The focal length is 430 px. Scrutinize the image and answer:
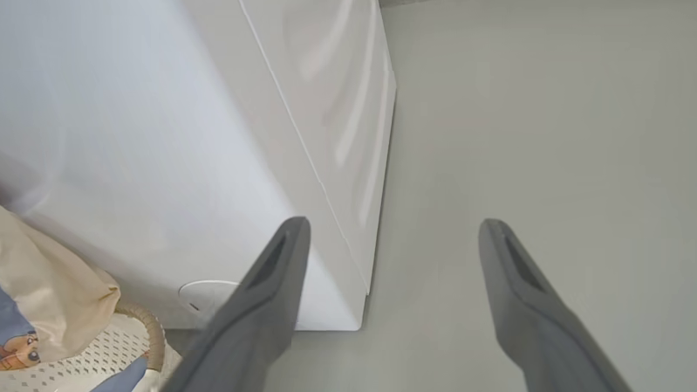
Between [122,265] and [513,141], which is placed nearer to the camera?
[122,265]

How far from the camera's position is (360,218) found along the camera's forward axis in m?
0.463

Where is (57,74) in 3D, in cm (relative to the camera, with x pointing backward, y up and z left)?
(-23.4, 6.4, 15.3)

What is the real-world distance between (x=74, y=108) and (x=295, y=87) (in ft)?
0.434

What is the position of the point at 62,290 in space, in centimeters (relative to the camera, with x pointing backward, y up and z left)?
(-34.5, -7.3, 22.2)

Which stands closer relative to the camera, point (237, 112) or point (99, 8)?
point (99, 8)

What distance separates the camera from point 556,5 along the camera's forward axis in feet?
2.640

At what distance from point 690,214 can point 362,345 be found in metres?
0.394

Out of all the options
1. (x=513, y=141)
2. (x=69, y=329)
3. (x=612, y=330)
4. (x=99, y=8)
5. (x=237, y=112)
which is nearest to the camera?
(x=99, y=8)

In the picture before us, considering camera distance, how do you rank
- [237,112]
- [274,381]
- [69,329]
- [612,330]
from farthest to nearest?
[274,381], [612,330], [69,329], [237,112]

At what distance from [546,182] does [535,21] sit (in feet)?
1.364

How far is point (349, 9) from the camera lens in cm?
46.3

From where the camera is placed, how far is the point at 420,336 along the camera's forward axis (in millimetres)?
444

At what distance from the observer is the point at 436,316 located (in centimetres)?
45.3

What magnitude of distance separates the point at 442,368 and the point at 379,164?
26.4 centimetres

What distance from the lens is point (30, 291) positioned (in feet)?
1.076

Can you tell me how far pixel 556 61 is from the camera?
68.8 centimetres

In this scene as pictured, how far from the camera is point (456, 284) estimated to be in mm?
472

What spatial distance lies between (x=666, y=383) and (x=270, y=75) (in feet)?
1.359

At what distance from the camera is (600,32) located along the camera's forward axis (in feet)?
2.340

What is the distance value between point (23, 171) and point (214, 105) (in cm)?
19.5

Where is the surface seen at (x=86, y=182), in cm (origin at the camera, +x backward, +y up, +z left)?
(-30.2, 0.9, 17.7)

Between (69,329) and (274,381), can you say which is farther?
(274,381)
